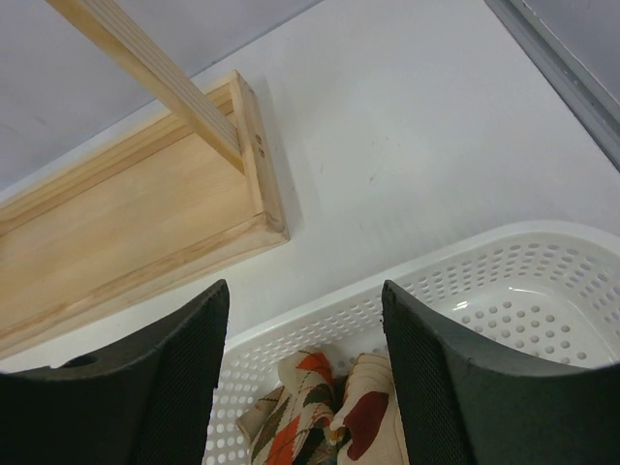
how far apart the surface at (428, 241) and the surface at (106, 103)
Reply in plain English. My estimate is 57.6 cm.
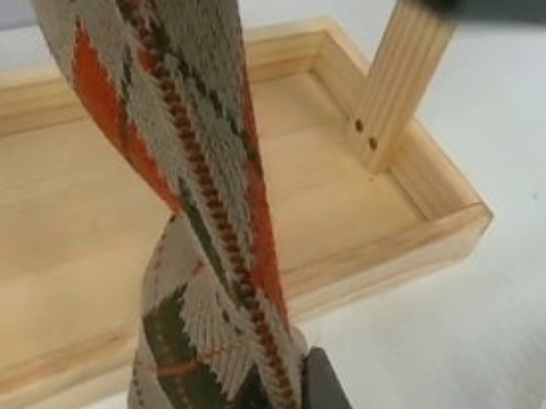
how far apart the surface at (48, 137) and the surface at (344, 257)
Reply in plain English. My estimate is 24.0 cm.
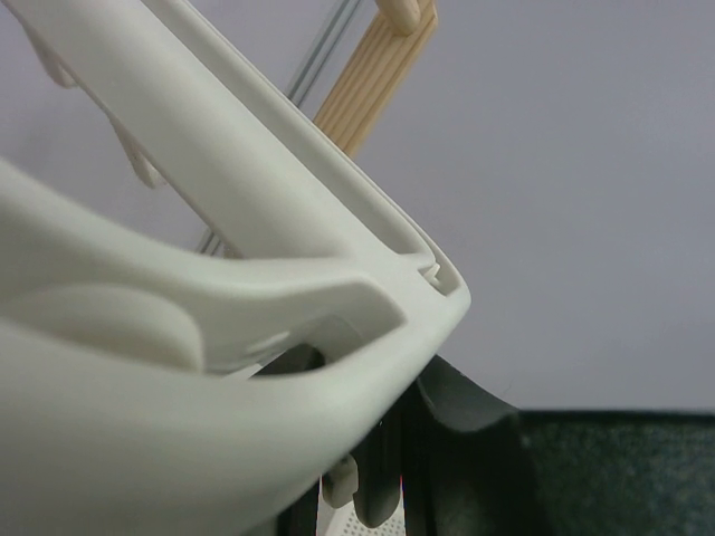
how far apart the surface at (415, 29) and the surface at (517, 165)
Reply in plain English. My estimate is 42.4 cm.
